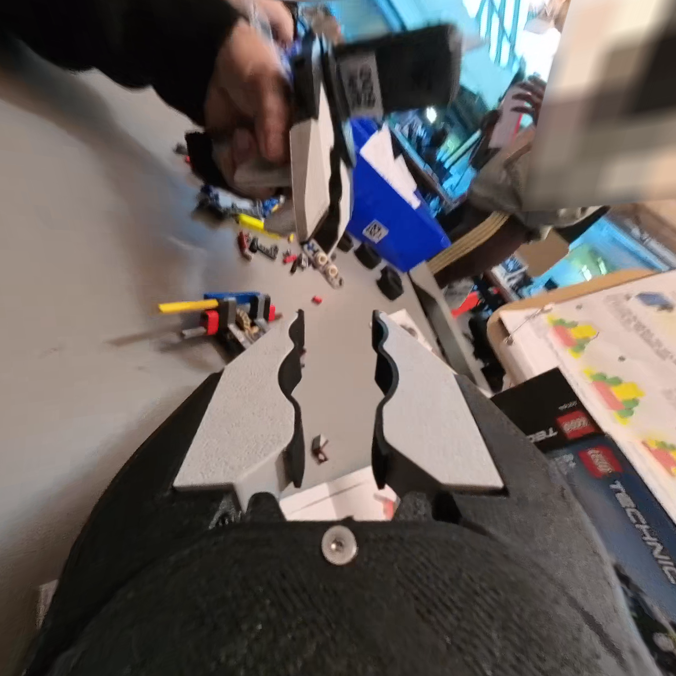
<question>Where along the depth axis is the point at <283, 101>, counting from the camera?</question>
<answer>17.3 centimeters</answer>
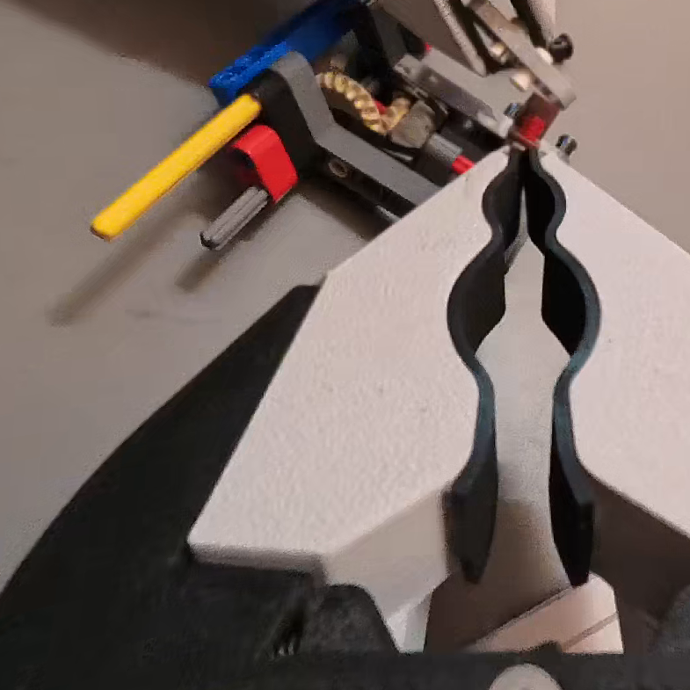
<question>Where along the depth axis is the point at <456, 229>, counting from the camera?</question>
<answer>10.4 centimeters</answer>
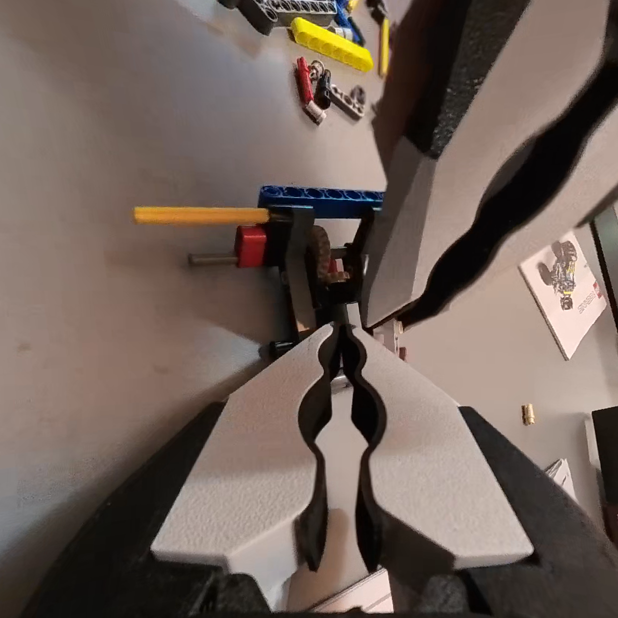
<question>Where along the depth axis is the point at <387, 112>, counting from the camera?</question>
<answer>12.0 centimeters</answer>
